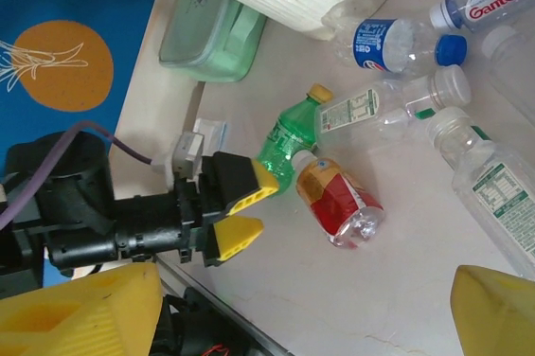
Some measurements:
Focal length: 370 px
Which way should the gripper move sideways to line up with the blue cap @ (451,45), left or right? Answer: Right.
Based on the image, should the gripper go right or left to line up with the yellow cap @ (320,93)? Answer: Right.
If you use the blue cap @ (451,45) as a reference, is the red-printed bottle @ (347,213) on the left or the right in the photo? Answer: Left.
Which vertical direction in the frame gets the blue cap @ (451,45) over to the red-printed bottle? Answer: Down.
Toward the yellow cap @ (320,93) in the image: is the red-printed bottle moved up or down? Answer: Up.
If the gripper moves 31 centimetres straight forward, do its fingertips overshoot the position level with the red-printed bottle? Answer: Yep.
